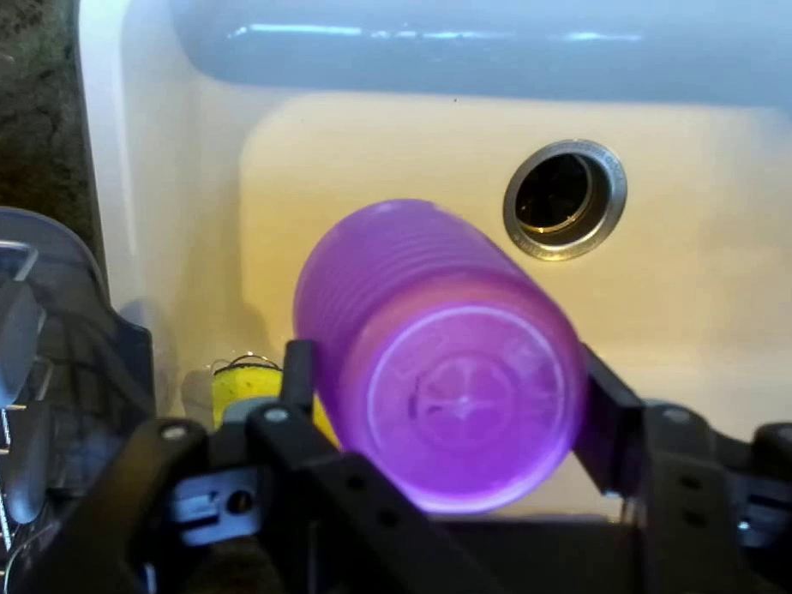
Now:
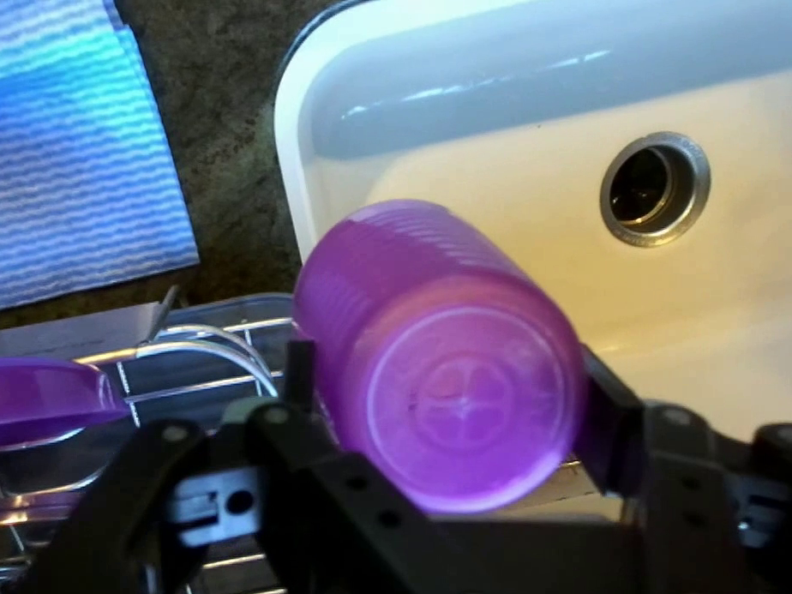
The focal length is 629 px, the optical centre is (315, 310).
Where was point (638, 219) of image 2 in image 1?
[541, 228]
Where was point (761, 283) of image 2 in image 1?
[651, 325]
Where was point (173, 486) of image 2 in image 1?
on the gripper
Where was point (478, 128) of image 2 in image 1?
[390, 85]
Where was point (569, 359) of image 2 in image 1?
on the gripper
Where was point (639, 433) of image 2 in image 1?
on the gripper
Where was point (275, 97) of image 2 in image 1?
out of view
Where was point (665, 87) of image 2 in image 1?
[603, 91]
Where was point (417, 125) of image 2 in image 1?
[321, 64]
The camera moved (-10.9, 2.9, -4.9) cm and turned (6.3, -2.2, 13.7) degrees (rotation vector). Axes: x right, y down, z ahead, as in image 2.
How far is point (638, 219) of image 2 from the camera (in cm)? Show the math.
Same point in image 1: (541, 228)
Lens distortion: small
With the camera's turn undone = (541, 228) rotated by (-6.3, 2.2, -13.7) degrees = (548, 242)
Shift in x = 548 - 638 = -90 px
Pixels from centre = 548 - 315 = 233 px
Depth = (focal length * move right - pixels from centre * move ahead) / shift = (629 * (-10.9) - 233 * (-4.9)) / (-90) = (-6856.1 - (-1141.7)) / (-90) = -5714.4 / (-90) = 63.5 cm
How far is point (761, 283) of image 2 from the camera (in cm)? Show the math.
Same point in image 1: (651, 325)
Lens distortion: small
With the camera's turn undone = (651, 325) rotated by (-6.3, 2.2, -13.7) degrees = (685, 310)
Shift in x = 685 - 761 = -76 px
Pixels from centre = 685 - 315 = 370 px
Depth = (focal length * move right - pixels from centre * move ahead) / shift = (629 * (-10.9) - 370 * (-4.9)) / (-76) = (-6856.1 - (-1813)) / (-76) = -5043.1 / (-76) = 66.4 cm
